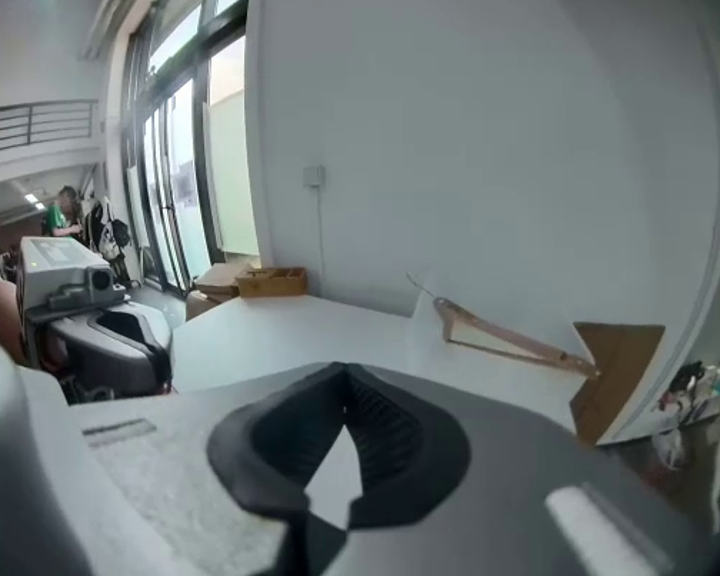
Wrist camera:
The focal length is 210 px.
I want to know how far the point at (169, 176) is from the camera. Report lengths in m.
1.652 metres.
Distance between the point at (360, 243) and the point at (493, 126) please
Report lengths in m.
0.656 metres.
Quick one: depth of the point at (243, 247) (m)?
1.602 metres.
Is the point at (493, 126) in front of the point at (282, 60), as seen from the camera?
Yes.
Of the point at (360, 243) and the point at (247, 242), which has the smaller depth?
The point at (360, 243).
Distance, the point at (243, 247) to the point at (247, 242) (m)?
0.091 metres.
does the camera sit more than 1 metre from the point at (253, 348)
No.
What's the distance between the point at (282, 60) and the point at (253, 348) (m)?
1.220 metres.
